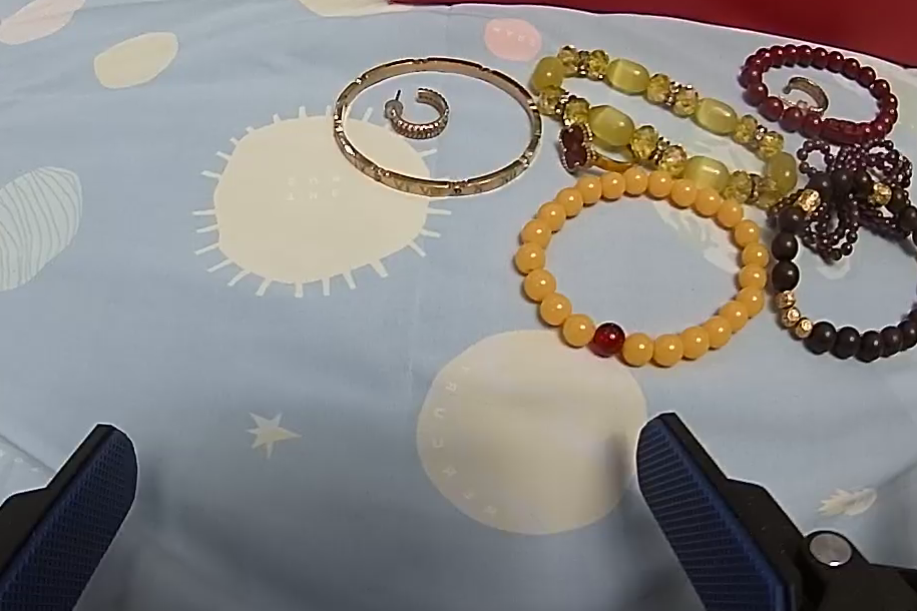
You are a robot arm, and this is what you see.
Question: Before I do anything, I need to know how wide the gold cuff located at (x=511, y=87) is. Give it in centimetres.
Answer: 6.2 centimetres

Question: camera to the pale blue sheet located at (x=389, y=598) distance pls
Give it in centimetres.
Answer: 10.9 centimetres

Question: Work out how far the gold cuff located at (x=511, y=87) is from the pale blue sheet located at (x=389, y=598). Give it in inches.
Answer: 5.8 inches

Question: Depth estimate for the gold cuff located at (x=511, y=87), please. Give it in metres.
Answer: 0.185 metres

